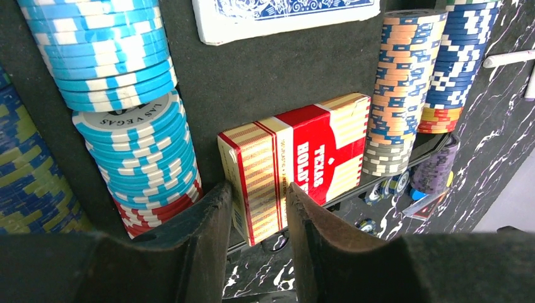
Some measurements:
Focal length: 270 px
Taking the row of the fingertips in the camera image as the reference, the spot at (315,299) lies below it.
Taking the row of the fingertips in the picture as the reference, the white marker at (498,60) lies above it.
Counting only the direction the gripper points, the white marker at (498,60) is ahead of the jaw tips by 20.1 centimetres.
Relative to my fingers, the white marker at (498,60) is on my right.
